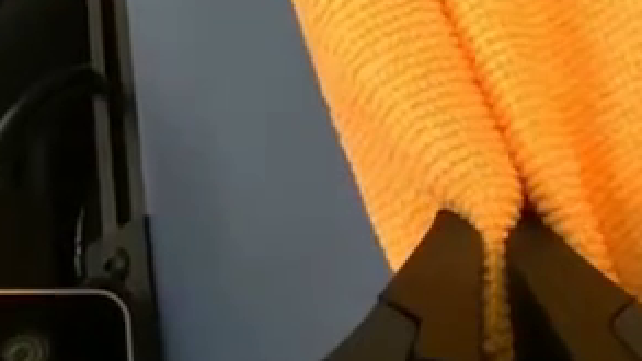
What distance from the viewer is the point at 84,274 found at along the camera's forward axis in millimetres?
177

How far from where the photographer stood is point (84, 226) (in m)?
0.184

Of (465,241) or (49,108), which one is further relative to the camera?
(49,108)

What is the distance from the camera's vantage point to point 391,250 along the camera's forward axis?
0.116 m

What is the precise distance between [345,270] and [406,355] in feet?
0.249

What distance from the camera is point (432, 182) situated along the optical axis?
0.348 ft

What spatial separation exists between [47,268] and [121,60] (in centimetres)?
6.1

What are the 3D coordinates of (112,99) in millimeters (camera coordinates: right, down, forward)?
(-55, -22, 195)

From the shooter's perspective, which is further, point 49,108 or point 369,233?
point 49,108

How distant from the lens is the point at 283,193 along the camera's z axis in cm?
15.3

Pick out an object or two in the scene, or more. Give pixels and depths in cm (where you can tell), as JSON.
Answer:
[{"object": "cloth", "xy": [491, 300]}, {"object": "towel", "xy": [476, 173], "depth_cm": 10.3}]

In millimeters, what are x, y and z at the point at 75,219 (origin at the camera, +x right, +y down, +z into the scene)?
(-59, 9, 182)

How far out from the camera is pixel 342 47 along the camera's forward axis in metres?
0.118

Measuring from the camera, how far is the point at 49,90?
19.0 cm

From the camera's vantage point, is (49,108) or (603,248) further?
(49,108)

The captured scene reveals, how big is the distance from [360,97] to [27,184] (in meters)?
0.093

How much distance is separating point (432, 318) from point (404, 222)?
4.3 centimetres

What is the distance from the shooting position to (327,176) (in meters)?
0.146
